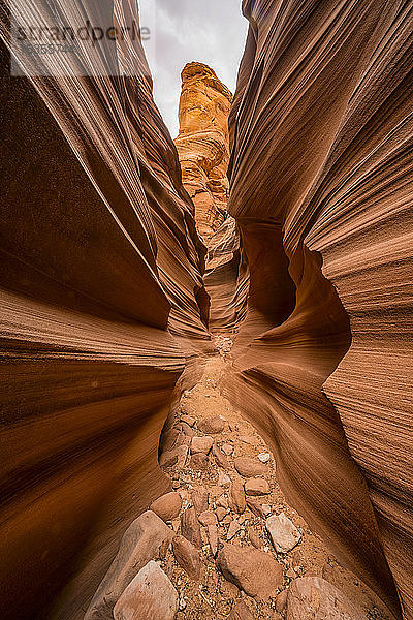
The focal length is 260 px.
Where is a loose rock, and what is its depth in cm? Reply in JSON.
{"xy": [251, 570], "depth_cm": 90.0}
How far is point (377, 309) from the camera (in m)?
0.879
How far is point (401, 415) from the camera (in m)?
0.818
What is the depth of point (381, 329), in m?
0.877
